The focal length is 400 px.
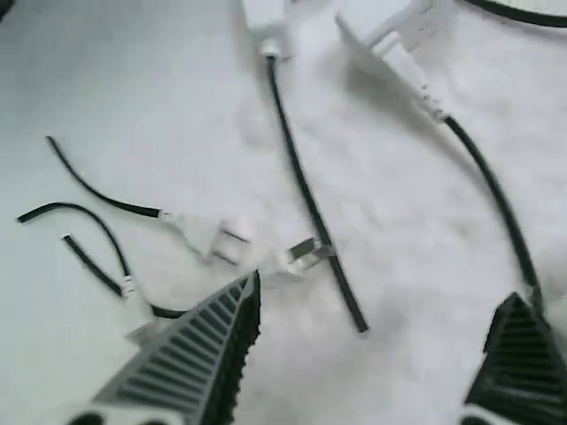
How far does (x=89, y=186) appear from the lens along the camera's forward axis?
230 millimetres

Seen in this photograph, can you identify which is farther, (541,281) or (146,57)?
(146,57)

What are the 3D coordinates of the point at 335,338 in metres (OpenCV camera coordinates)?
(0.026, 0.056, 0.173)

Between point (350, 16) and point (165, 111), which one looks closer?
point (350, 16)

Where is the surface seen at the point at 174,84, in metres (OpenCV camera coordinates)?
(-0.053, -0.066, 0.214)

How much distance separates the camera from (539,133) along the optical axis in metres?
0.155

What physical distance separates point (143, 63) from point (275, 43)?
0.081 meters

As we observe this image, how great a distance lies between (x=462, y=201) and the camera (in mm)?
161

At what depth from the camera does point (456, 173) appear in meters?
0.163

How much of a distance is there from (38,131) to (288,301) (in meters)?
0.189

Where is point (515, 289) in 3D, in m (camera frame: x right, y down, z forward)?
(0.090, 0.031, 0.151)

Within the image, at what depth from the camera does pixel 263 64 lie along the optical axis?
200 millimetres

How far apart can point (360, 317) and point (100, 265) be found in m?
0.145

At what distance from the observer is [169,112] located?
0.702 feet

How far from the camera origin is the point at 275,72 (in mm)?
194

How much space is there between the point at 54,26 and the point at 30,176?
9.4 centimetres

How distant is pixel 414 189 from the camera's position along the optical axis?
0.169 metres

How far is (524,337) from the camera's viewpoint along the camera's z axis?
0.307 ft

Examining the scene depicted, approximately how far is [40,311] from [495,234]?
244 mm

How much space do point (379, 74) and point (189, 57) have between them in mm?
100
